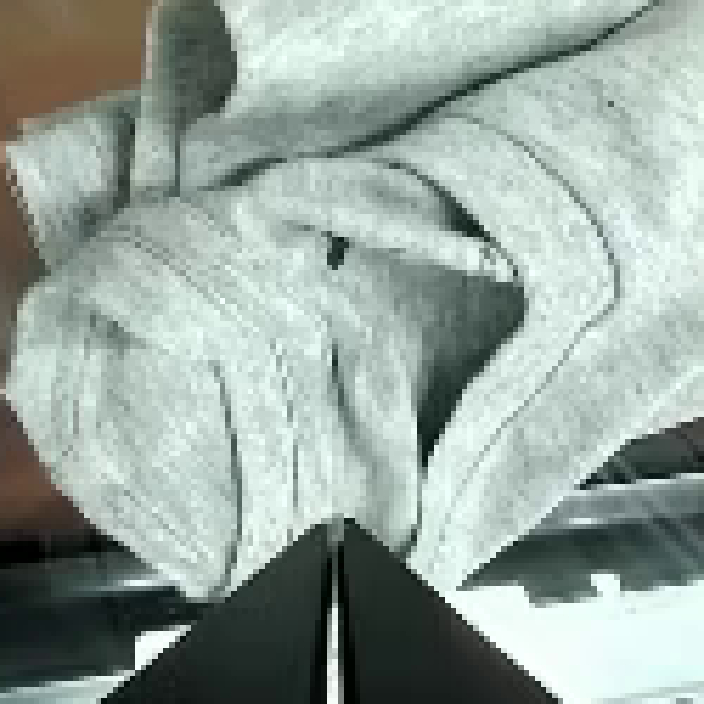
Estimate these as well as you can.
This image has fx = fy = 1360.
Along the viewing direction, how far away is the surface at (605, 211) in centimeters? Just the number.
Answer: 22.2
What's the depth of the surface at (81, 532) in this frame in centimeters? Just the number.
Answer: 31.4
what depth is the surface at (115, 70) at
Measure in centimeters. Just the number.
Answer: 27.4
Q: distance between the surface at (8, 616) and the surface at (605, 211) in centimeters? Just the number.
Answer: 17.6
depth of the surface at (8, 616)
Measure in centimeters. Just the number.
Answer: 31.5
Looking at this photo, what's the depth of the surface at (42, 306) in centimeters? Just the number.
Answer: 21.7
